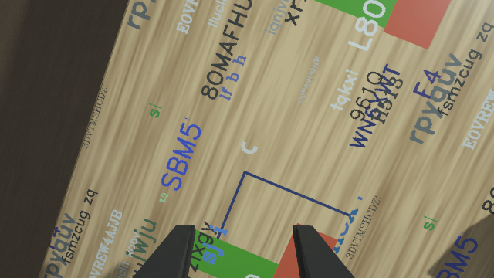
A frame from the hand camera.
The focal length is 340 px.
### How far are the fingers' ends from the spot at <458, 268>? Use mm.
Roughly 184 mm.

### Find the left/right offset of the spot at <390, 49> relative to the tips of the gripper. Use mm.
Right 93 mm.

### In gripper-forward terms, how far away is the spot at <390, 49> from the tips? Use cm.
Roughly 11.9 cm.

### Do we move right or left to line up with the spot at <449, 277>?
Right.

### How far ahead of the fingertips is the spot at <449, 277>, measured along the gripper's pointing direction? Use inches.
Roughly 2.3 in.

